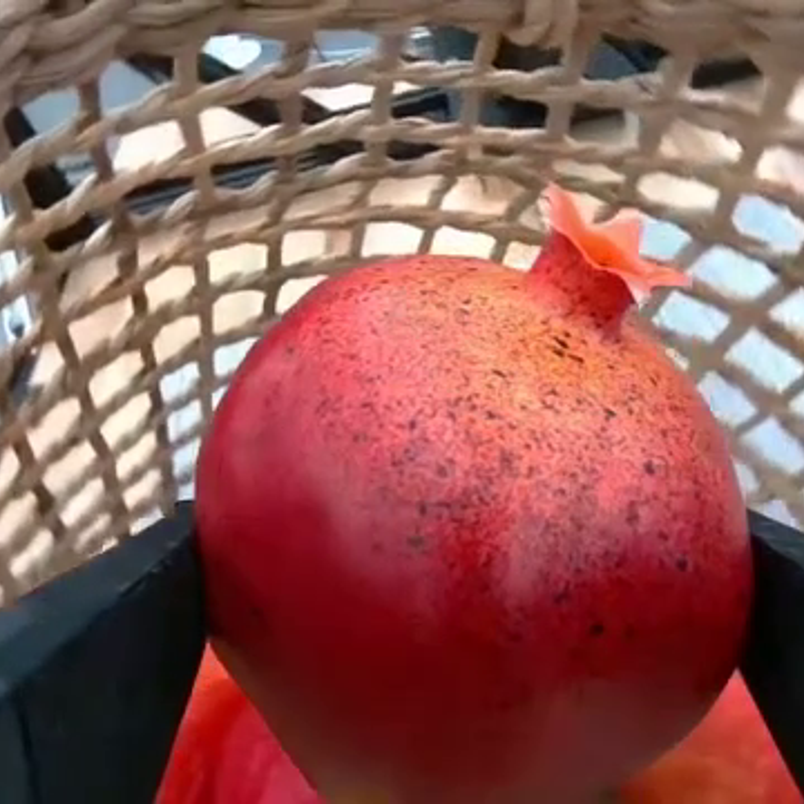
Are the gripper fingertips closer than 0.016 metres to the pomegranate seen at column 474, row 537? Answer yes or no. no
